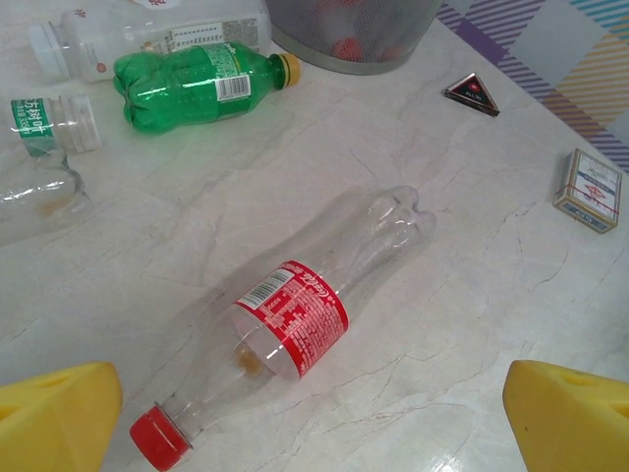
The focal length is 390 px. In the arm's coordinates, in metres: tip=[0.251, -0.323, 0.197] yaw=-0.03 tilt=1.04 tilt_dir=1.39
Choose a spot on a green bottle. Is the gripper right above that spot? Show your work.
Green bottle: at (200, 84)
Where the gripper would land: (242, 443)
Error right in the image ≈ -0.060 m
Error up in the image ≈ 0.247 m
Image right, in the arm's axes = (cos(yaw), sin(yaw)) = (cos(-0.03), sin(-0.03)) = (1.000, -0.030)
Image up, in the arm's axes = (-sin(yaw), cos(yaw)) = (0.030, 1.000)
Move = error right × image right + error up × image up = -0.060 × (1.000, -0.030) + 0.247 × (0.030, 1.000) = (-0.053, 0.249) m
New position = tip + move = (0.251, -0.323) + (-0.053, 0.249) = (0.198, -0.074) m
Distance to move = √((-0.053)² + 0.249²) = 0.255 m
Lined up (within 0.02 m)? 0.255 ≥ 0.02, so no
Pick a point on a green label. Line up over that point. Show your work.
Green label: at (33, 127)
Where the gripper would land: (242, 443)
Error right in the image ≈ -0.163 m
Error up in the image ≈ 0.185 m
Image right, in the arm's axes = (cos(yaw), sin(yaw)) = (cos(-0.03), sin(-0.03)) = (1.000, -0.030)
Image up, in the arm's axes = (-sin(yaw), cos(yaw)) = (0.030, 1.000)
Move = error right × image right + error up × image up = -0.163 × (1.000, -0.030) + 0.185 × (0.030, 1.000) = (-0.157, 0.190) m
New position = tip + move = (0.251, -0.323) + (-0.157, 0.190) = (0.094, -0.133) m
Distance to move = √((-0.157)² + 0.190²) = 0.246 m
Already lined up (within 0.02 m)? 0.246 ≥ 0.02, so no
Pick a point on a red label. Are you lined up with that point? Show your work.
Red label: at (293, 300)
Where the gripper would land: (242, 443)
Error right in the image ≈ 0.017 m
Error up in the image ≈ 0.069 m
Image right, in the arm's axes = (cos(yaw), sin(yaw)) = (cos(-0.03), sin(-0.03)) = (1.000, -0.030)
Image up, in the arm's axes = (-sin(yaw), cos(yaw)) = (0.030, 1.000)
Move = error right × image right + error up × image up = 0.017 × (1.000, -0.030) + 0.069 × (0.030, 1.000) = (0.019, 0.068) m
New position = tip + move = (0.251, -0.323) + (0.019, 0.068) = (0.270, -0.255) m
Distance to move = √(0.019² + 0.068²) = 0.071 m
Lined up (within 0.02 m)? 0.071 ≥ 0.02, so no
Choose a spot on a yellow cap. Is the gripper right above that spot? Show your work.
Yellow cap: at (291, 63)
Where the gripper would land: (242, 443)
Error right in the image ≈ 0.014 m
Error up in the image ≈ 0.312 m
Image right, in the arm's axes = (cos(yaw), sin(yaw)) = (cos(-0.03), sin(-0.03)) = (1.000, -0.030)
Image up, in the arm's axes = (-sin(yaw), cos(yaw)) = (0.030, 1.000)
Move = error right × image right + error up × image up = 0.014 × (1.000, -0.030) + 0.312 × (0.030, 1.000) = (0.023, 0.312) m
New position = tip + move = (0.251, -0.323) + (0.023, 0.312) = (0.274, -0.011) m
Distance to move = √(0.023² + 0.312²) = 0.313 m
Lined up (within 0.02 m)? 0.313 ≥ 0.02, so no
